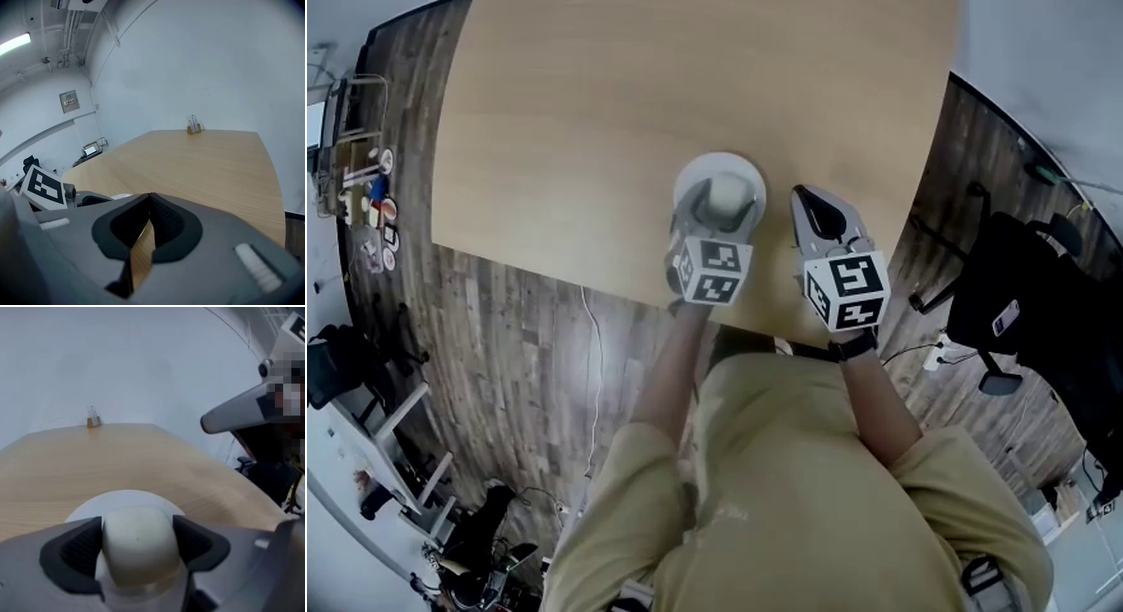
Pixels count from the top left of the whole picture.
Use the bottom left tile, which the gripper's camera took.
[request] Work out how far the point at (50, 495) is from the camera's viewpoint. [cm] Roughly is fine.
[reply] Roughly 12 cm from the viewpoint.
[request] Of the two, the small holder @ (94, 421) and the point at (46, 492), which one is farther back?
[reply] The small holder @ (94, 421) is farther.
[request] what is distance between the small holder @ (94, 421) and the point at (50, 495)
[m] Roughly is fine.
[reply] Looks like 0.53 m.
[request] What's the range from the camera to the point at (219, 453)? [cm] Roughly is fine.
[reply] The point at (219, 453) sits about 129 cm away.
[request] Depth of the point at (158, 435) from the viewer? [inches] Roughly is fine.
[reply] Roughly 20 in.
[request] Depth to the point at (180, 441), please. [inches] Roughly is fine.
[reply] Its depth is about 18 in.
